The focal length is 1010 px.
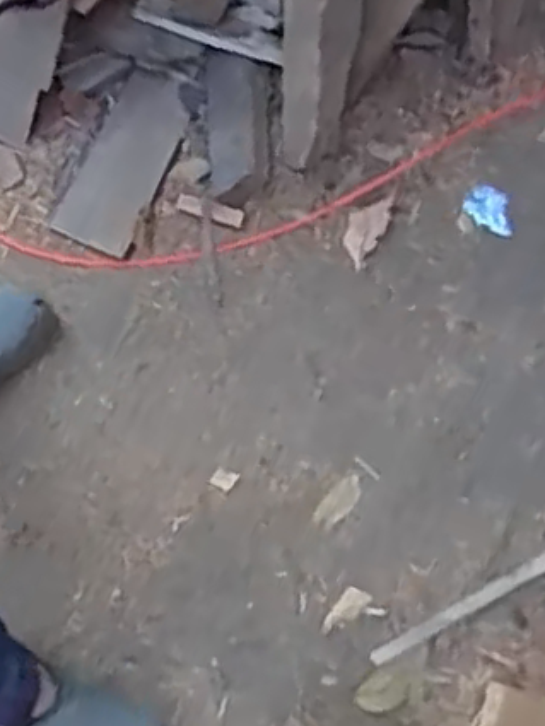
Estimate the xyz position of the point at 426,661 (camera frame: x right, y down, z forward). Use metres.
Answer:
(0.192, 0.371, 1.273)

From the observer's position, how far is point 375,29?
4.511ft

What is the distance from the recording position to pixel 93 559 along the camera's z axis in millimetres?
1292

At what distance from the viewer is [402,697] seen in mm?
1270

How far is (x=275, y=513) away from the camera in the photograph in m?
1.307

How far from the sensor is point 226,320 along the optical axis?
1.339 m

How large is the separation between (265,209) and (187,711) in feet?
2.137

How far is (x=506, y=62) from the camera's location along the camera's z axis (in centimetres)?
138.3

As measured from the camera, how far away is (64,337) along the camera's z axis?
4.402 feet

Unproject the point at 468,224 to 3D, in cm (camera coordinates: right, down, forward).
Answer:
(27.0, -19.0, 136.2)

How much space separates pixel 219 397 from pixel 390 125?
1.465 feet

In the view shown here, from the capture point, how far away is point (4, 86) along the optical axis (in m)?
1.411

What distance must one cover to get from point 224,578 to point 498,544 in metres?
0.348

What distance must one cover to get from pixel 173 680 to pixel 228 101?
762mm

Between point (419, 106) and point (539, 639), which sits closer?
point (539, 639)

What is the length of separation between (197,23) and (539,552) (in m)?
0.838

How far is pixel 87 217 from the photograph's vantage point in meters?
1.372

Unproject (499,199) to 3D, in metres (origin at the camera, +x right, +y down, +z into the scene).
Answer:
(0.314, -0.227, 1.369)

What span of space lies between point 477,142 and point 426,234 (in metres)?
0.161
